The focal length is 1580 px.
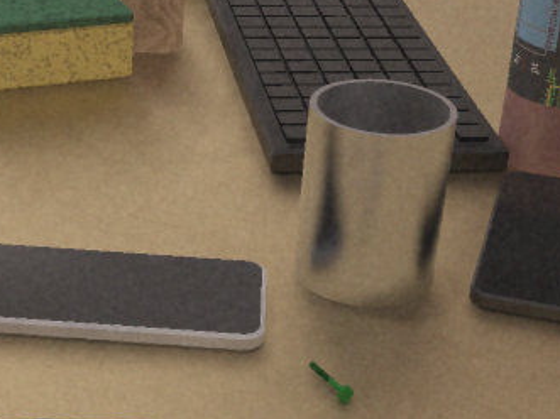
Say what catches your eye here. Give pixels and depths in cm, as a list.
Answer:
- phone (557, 250): 77.7 cm

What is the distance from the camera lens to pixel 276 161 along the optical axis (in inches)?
33.34

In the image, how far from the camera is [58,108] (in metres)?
0.91

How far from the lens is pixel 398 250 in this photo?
2.359 ft

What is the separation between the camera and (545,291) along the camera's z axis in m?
0.74

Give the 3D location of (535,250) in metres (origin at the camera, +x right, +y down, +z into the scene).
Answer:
(0.123, 0.020, 0.775)

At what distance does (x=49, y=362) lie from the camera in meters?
0.67

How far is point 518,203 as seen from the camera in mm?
821

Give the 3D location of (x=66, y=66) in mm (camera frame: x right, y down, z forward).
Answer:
(-126, -85, 937)

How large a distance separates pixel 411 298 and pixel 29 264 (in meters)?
0.18

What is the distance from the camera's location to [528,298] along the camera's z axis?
73.2 cm

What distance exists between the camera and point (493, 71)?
1008 mm
